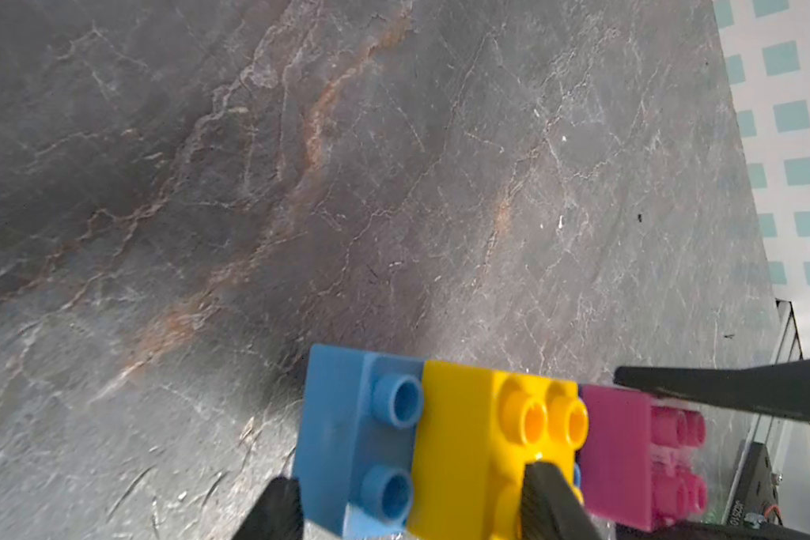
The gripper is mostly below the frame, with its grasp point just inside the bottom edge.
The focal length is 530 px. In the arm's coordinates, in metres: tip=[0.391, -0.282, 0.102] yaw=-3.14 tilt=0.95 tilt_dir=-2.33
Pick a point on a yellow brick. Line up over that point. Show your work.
Yellow brick: at (467, 453)
Where the gripper would land: (403, 508)
Error right in the image ≈ 0.010 m
Error up in the image ≈ 0.008 m
Image right, in the arm's axes = (cos(yaw), sin(yaw)) = (cos(-3.14), sin(-3.14)) = (-1.000, -0.002)
Image up, in the arm's axes = (-sin(yaw), cos(yaw)) = (0.002, -1.000)
Move = error right * image right + error up * image up = 0.010 * (-1.000, -0.002) + 0.008 * (0.002, -1.000) = (-0.010, -0.008) m
New position = tip + move = (0.391, -0.282) + (-0.010, -0.008) = (0.381, -0.290) m
Distance to move = sqrt((-0.010)^2 + (-0.008)^2) = 0.013 m
Lined up before the move (within 0.02 m)? 0.013 < 0.02, so yes
